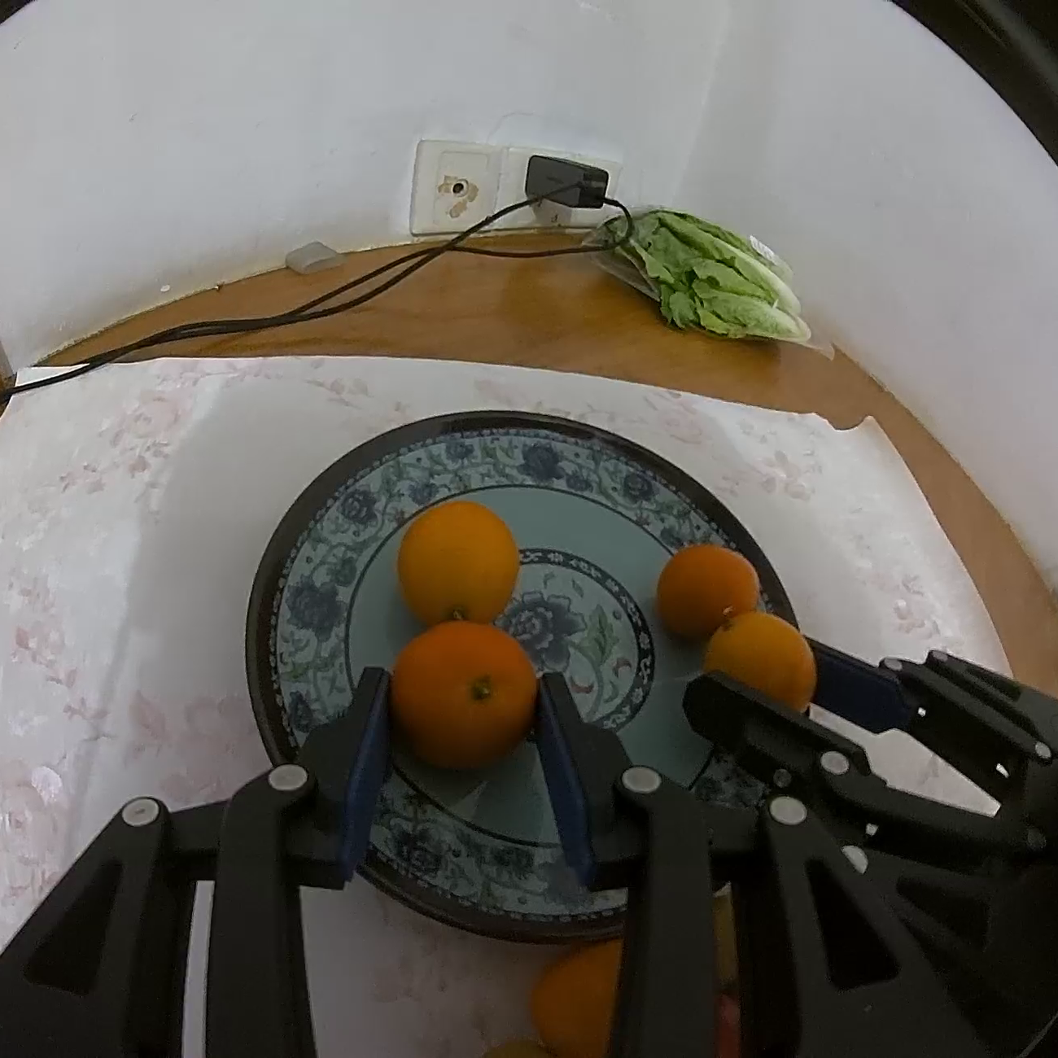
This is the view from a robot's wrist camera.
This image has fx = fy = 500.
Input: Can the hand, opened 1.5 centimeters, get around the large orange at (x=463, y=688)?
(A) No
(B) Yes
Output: A
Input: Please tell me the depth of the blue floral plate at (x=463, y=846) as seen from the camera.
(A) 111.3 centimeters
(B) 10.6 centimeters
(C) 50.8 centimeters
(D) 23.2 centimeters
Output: B
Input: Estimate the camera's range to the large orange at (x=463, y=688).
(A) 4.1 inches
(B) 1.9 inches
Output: A
